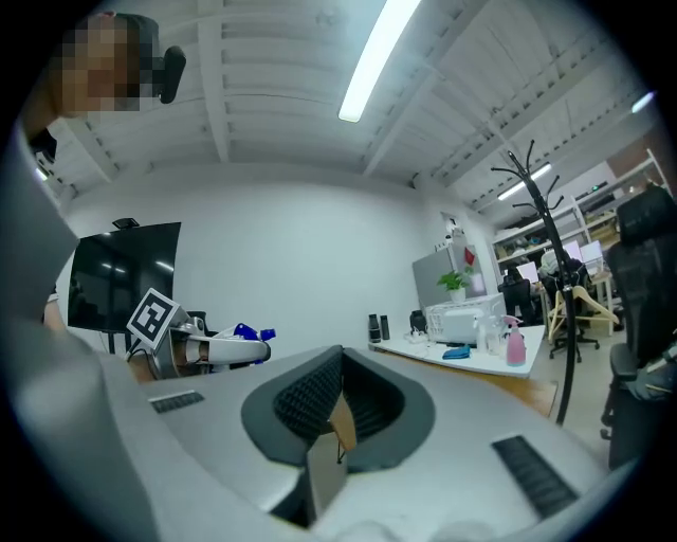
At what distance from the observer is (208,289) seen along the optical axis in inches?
39.54

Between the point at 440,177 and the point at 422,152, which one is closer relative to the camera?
the point at 422,152

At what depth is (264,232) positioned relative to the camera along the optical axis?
125.4 centimetres

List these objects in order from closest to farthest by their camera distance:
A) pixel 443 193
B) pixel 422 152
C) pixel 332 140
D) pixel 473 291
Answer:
1. pixel 473 291
2. pixel 332 140
3. pixel 422 152
4. pixel 443 193

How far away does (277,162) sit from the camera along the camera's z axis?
5.240ft

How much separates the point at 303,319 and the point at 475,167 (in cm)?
285.2

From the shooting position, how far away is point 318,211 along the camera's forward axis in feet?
4.808

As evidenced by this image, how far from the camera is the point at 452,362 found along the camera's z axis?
579 mm

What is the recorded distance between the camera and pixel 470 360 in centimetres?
53.0

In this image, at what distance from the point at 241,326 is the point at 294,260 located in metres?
1.119

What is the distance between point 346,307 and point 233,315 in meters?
0.894

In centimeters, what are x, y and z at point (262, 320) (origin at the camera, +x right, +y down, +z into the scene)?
(-58.0, 38.2, 108.8)

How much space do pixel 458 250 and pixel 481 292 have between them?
503 mm

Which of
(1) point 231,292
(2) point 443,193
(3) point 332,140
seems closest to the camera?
(1) point 231,292

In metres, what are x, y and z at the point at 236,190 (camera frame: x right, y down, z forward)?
(-0.983, -0.745, 1.254)

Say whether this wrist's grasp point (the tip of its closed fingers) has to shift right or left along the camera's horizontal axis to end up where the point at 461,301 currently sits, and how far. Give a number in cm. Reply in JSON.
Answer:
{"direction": "right", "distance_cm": 71.0}

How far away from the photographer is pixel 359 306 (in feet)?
4.454

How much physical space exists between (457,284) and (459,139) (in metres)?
1.923

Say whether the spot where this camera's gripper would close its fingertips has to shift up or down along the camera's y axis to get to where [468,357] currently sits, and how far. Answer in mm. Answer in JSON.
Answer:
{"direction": "down", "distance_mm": 358}

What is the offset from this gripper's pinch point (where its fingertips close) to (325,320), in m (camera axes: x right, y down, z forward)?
(-0.117, 0.358, 1.133)

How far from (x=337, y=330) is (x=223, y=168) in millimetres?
1941

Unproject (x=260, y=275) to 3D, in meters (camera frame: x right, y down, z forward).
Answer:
(-0.623, 0.052, 1.163)

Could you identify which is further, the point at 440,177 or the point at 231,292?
the point at 440,177

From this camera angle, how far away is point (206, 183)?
3.841 feet

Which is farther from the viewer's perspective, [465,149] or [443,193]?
[443,193]

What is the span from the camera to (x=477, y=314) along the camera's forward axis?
2.061ft

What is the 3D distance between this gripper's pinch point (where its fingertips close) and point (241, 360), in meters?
0.134
